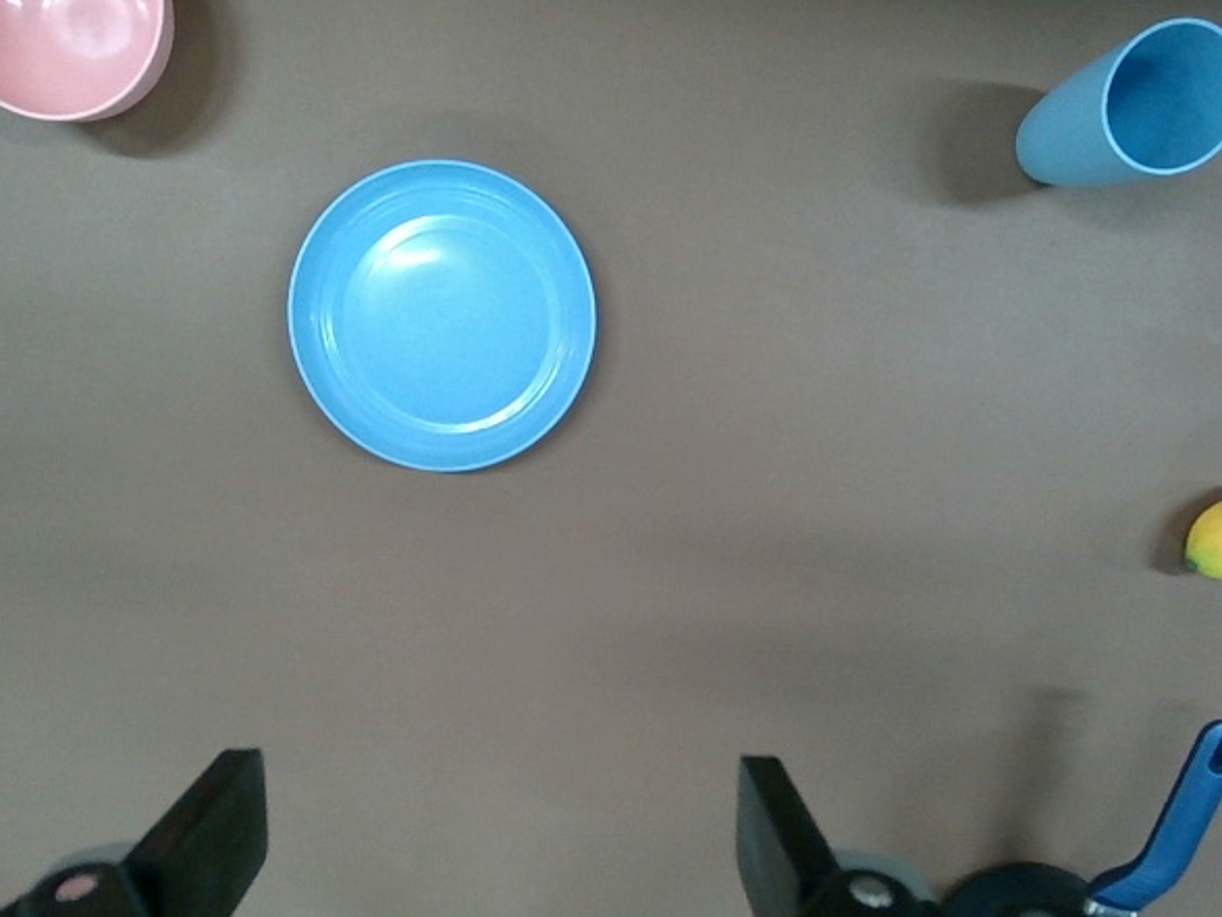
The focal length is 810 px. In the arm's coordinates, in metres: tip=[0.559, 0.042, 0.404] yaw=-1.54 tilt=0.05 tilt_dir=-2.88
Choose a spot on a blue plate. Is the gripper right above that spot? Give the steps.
Blue plate: pixel (439, 290)
Going straight down, the gripper lands at: (534, 472)
Offset right in the image ≈ -0.060 m
Offset up in the image ≈ 0.126 m
Image right, in the arm's axes = (cos(yaw), sin(yaw)) = (cos(-1.54), sin(-1.54)) = (0.031, -1.000)
Image up, in the arm's axes = (-sin(yaw), cos(yaw)) = (1.000, 0.031)
Move = offset right · image right + offset up · image up = -0.060 · (0.031, -1.000) + 0.126 · (1.000, 0.031) = (0.124, 0.064) m
Target = tip + move = (0.559, 0.042) + (0.124, 0.064) = (0.683, 0.106) m
Length of the move = √(0.124² + 0.064²) = 0.140 m
Lined up (within 0.02 m)? 0.140 ≥ 0.02, so no
